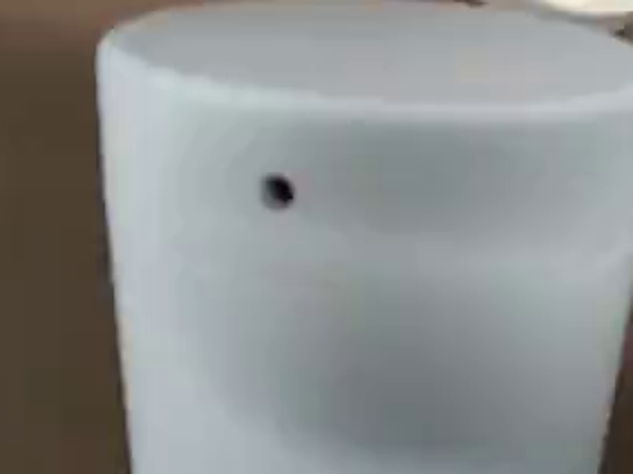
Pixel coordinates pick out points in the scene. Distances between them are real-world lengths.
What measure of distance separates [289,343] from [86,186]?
1.001 ft

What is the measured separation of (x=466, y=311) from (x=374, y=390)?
12 millimetres

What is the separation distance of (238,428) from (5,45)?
13.41 inches

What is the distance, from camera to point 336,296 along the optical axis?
0.077 m

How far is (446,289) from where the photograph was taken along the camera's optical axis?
0.076 meters

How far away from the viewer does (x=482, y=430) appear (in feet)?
0.279

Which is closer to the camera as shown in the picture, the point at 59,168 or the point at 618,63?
the point at 618,63

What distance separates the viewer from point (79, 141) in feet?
1.234

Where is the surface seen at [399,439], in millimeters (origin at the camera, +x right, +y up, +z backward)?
(8, -20, -84)

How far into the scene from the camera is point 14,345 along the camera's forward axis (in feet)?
1.153

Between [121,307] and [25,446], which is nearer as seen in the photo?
[121,307]

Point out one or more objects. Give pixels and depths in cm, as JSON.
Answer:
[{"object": "oil pot", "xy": [376, 363], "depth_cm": 8.0}]

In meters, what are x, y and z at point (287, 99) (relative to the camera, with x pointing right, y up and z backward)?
(-0.002, 0.011, -0.071)

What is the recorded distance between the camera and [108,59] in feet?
0.276

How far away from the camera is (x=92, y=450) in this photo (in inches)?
13.39

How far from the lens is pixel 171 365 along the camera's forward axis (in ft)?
0.295

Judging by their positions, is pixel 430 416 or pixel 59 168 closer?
pixel 430 416

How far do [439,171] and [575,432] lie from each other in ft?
0.129
